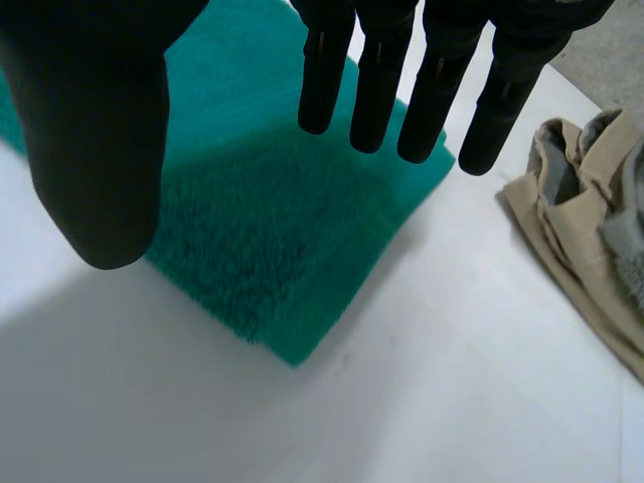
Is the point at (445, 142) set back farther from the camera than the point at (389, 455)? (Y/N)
Y.
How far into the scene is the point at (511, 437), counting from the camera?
164 millimeters.
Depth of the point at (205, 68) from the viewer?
201 millimeters.
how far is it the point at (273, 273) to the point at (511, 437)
121 millimeters.
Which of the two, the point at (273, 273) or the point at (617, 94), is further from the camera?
The point at (617, 94).
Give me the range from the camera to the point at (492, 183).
272 millimeters.
